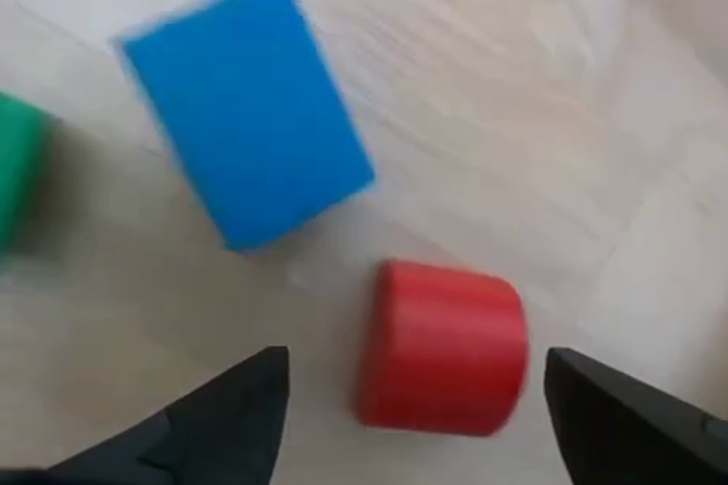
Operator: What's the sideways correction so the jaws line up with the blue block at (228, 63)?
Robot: left 3.4 centimeters
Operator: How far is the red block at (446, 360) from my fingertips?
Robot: 0.9 centimeters
